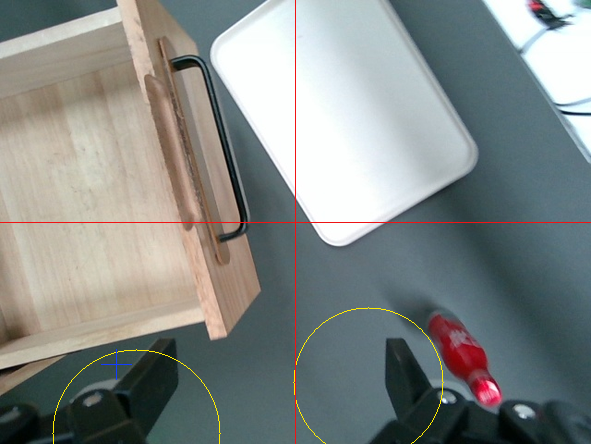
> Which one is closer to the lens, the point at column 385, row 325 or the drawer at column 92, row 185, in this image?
drawer at column 92, row 185
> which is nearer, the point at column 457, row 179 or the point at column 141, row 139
point at column 141, row 139
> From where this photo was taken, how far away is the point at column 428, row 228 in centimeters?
55
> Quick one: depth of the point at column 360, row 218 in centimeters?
56
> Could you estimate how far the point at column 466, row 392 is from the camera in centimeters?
57
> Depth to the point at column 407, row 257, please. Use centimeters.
56
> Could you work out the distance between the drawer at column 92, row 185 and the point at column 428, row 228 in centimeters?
46
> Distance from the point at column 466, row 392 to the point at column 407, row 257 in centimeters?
24
